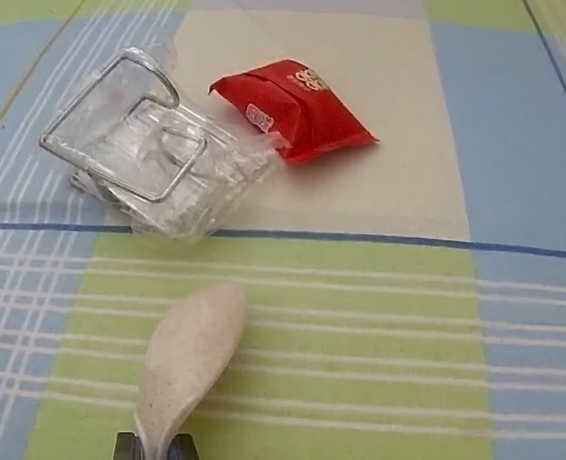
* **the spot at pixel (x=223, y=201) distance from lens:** 8.5 in
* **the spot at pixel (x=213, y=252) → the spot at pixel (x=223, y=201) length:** 0.8 in
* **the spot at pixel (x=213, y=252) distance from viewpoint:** 8.4 in
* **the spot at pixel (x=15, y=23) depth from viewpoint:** 13.3 in
